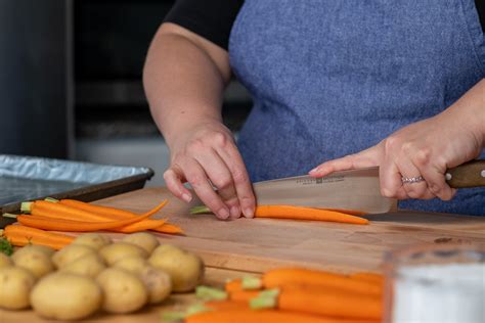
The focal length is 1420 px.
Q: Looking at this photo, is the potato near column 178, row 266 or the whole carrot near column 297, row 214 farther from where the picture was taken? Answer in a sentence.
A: Between the potato near column 178, row 266 and the whole carrot near column 297, row 214, the more distant from the lens is the whole carrot.
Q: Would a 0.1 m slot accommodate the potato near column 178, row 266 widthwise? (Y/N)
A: Y
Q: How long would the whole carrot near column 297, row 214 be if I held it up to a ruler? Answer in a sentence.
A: Measured end to end, the whole carrot near column 297, row 214 is approximately 0.22 m.
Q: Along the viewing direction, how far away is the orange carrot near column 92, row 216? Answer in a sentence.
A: The depth of the orange carrot near column 92, row 216 is 1.74 m.
